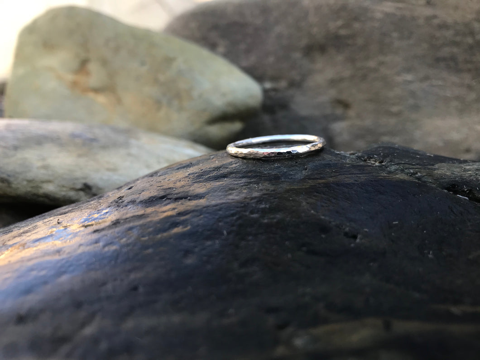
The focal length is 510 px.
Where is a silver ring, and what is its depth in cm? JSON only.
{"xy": [275, 151], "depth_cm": 10.0}
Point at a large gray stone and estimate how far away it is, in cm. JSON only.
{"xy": [126, 78], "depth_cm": 19.2}
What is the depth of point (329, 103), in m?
0.19
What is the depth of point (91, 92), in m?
0.20
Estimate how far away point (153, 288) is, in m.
0.08
